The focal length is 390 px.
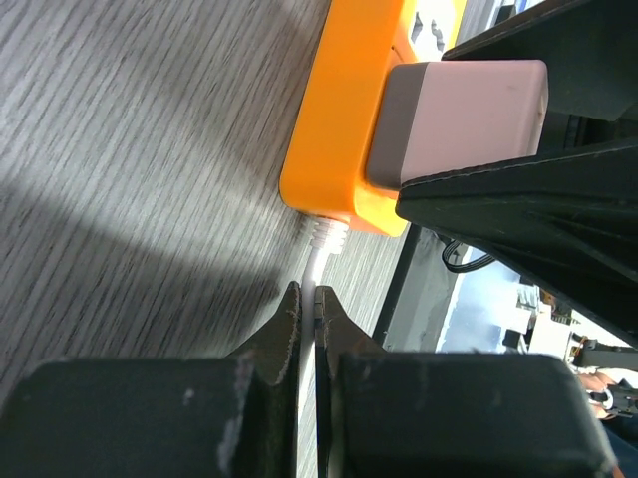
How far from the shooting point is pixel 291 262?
15.5 cm

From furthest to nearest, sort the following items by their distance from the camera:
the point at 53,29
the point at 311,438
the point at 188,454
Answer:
the point at 311,438 → the point at 53,29 → the point at 188,454

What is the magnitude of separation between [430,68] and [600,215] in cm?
6.1

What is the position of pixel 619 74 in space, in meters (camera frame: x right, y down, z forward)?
(0.086, -0.048, 0.111)

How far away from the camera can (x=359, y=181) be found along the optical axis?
0.122 metres

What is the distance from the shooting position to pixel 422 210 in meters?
0.111

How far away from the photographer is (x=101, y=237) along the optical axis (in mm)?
93

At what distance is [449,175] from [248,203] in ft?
0.211

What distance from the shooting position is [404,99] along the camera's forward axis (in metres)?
0.117

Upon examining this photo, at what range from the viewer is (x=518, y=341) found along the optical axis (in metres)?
0.699

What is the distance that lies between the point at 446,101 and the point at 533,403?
0.314 ft

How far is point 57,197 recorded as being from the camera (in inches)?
3.30

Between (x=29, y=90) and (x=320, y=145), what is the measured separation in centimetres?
7.8

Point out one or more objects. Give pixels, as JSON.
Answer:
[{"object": "thin white cord", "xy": [312, 261]}]

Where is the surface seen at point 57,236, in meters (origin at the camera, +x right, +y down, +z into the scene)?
(-0.058, -0.001, 0.085)

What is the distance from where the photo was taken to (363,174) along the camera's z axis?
4.87 inches

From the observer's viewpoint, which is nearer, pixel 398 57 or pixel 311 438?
pixel 398 57

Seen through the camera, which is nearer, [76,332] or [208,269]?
[76,332]
